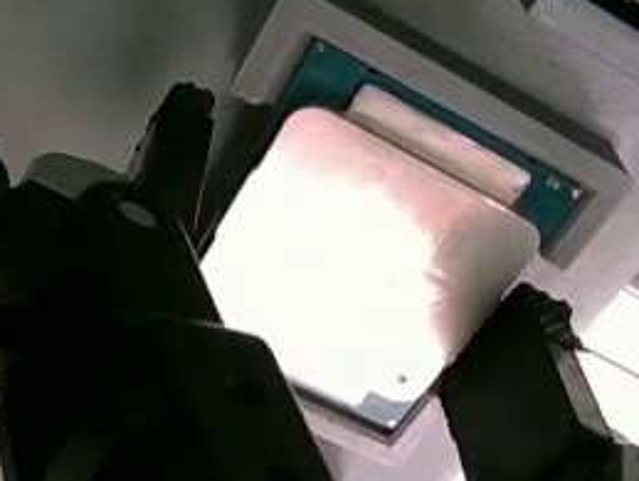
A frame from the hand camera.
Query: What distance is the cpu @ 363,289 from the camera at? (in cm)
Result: 15.0 centimeters.
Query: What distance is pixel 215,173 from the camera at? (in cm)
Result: 15.4 centimeters.
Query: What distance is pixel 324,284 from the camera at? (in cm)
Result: 15.0 centimeters.
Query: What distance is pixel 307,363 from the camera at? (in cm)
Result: 15.8 centimeters.
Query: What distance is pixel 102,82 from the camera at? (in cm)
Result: 15.1 centimeters.
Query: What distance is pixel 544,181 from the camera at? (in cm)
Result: 14.5 centimeters.
